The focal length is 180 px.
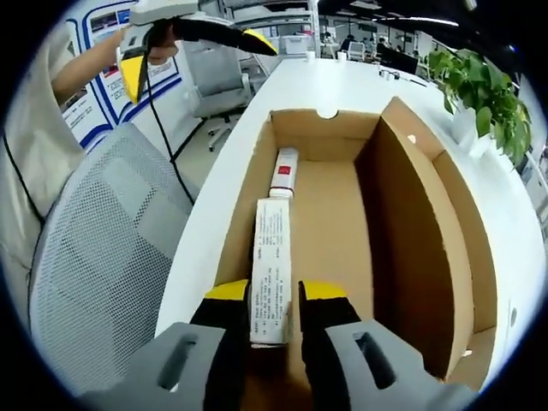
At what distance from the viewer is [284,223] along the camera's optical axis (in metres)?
0.14

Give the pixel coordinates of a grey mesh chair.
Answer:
(94,257)

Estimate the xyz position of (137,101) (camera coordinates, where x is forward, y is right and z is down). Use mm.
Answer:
(78, -90, -66)

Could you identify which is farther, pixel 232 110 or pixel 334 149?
pixel 232 110

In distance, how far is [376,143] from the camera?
0.675 feet

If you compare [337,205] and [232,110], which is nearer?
[337,205]

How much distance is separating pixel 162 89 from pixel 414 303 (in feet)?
6.74

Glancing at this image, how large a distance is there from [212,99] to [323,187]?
1735 mm

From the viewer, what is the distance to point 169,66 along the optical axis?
1.21 metres

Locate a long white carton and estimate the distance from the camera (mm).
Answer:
(271, 257), 123 mm

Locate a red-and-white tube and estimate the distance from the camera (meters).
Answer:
(284,169), 0.225 meters

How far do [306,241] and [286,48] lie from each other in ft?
7.08

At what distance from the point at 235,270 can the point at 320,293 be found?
63 millimetres

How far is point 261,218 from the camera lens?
0.14 m

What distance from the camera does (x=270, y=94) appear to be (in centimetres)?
50.1

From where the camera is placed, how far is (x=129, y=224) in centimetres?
17.0

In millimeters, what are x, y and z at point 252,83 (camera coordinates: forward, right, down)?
(1742, -261, -1366)

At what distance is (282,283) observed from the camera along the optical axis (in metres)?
0.11

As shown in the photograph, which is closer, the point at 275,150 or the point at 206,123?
the point at 275,150

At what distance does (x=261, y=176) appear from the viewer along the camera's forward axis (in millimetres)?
187
